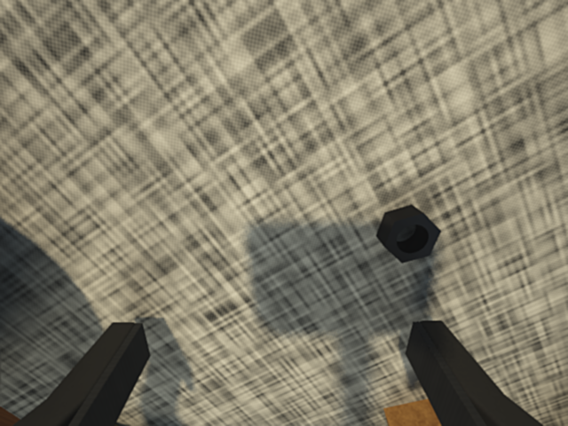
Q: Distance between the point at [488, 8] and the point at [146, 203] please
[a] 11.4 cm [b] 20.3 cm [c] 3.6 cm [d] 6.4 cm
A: a
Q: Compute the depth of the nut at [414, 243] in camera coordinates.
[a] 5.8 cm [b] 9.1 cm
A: b
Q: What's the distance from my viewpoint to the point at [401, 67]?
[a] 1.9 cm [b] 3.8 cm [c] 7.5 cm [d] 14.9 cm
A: c
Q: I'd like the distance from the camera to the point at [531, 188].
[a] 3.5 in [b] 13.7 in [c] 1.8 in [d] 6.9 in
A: a
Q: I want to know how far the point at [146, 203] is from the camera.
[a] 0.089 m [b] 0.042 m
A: a
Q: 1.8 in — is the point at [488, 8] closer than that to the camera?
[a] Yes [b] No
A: b
